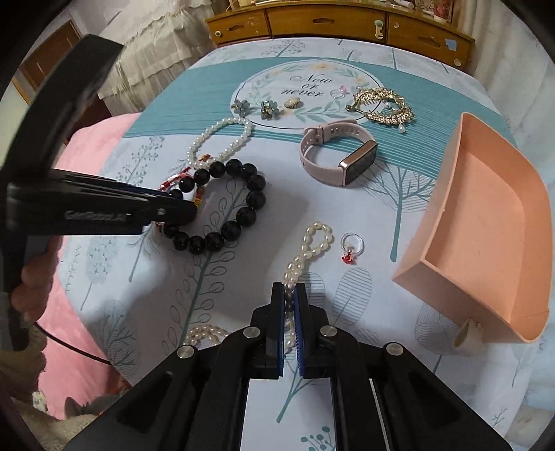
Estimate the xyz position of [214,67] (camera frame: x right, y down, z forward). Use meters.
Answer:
(-0.149, -0.353, 0.313)

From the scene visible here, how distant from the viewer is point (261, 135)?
0.199m

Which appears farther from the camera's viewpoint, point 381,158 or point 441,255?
point 381,158

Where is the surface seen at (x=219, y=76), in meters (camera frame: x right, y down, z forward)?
(-0.121, -0.289, 0.284)

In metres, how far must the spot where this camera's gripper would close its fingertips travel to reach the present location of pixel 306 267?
0.026

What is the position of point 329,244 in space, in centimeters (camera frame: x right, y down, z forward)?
(3.0, 0.4, 14.8)

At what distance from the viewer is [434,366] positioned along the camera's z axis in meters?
0.102

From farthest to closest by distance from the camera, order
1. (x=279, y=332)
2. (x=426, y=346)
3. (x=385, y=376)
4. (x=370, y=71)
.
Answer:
(x=370, y=71)
(x=426, y=346)
(x=279, y=332)
(x=385, y=376)

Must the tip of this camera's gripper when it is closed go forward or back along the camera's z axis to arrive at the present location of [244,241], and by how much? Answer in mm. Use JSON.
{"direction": "forward", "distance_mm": 30}

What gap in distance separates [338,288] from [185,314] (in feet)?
0.387

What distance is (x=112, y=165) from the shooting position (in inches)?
9.89

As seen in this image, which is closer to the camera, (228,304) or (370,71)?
(228,304)

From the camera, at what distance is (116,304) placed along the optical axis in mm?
160

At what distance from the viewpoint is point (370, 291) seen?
131 millimetres

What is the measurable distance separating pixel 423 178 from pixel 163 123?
1.154 ft

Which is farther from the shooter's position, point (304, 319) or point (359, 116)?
point (359, 116)

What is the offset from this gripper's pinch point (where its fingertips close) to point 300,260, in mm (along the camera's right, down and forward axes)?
(8, -22, 16)

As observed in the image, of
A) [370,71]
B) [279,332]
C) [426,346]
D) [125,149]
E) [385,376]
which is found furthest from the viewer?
[125,149]

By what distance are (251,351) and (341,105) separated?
9.58 inches

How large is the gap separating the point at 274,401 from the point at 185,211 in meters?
0.156

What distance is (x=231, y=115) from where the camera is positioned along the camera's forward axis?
0.224 metres

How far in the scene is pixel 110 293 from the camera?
16.5 cm

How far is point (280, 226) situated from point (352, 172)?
69 millimetres

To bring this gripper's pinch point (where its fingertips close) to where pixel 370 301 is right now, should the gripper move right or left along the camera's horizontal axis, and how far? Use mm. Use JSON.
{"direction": "right", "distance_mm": 54}

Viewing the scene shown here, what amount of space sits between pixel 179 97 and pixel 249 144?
238 mm

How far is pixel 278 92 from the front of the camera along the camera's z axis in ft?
0.744

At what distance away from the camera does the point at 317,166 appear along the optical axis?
155mm
